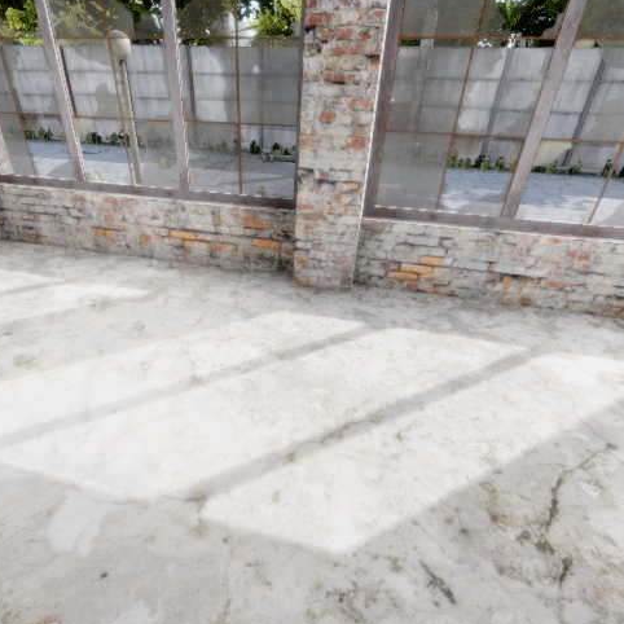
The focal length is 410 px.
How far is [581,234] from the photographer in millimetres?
4002

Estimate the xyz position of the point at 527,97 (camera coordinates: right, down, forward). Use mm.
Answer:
(7512, -7514, 16083)

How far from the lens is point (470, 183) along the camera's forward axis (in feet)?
47.5

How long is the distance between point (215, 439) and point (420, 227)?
277cm

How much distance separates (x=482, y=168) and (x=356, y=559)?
55.8ft

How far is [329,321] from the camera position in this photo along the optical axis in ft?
12.5

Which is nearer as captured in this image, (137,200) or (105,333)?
(105,333)

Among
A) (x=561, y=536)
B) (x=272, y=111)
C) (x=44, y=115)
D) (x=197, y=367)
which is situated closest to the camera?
(x=561, y=536)

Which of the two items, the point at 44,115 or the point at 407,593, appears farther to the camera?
the point at 44,115

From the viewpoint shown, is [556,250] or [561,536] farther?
[556,250]

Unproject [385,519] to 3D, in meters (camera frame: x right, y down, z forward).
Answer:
(0.37, 1.07, 2.10)

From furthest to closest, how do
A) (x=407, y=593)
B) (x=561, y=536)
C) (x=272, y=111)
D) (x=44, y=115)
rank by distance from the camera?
(x=44, y=115) > (x=272, y=111) > (x=561, y=536) > (x=407, y=593)

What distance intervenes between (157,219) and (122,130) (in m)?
17.6

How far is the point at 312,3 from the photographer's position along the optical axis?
326 cm

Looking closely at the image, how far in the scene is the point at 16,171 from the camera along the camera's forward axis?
1357cm

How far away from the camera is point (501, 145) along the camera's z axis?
16.9 meters

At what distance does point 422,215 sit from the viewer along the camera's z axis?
4153mm

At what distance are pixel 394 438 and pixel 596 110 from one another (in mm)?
18063

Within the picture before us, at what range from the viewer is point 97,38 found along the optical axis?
20476 mm

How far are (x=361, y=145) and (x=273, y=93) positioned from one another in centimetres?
1568

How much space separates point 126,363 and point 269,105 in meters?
17.0

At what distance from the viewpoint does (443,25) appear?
18171 mm

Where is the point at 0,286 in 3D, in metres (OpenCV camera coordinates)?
(-3.20, -0.26, 3.98)
